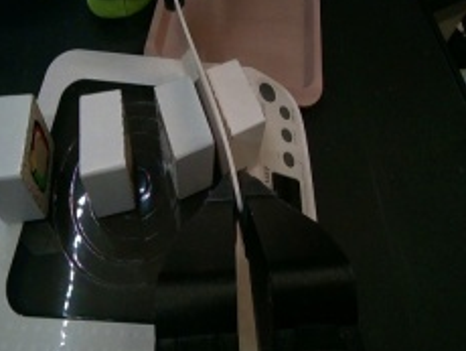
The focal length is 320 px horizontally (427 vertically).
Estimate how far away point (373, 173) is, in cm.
24.5
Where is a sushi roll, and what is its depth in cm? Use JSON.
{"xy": [116, 149], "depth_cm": 14.9}
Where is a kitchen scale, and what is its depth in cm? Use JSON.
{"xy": [47, 331], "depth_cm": 14.9}
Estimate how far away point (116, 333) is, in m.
0.15
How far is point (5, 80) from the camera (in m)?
0.25
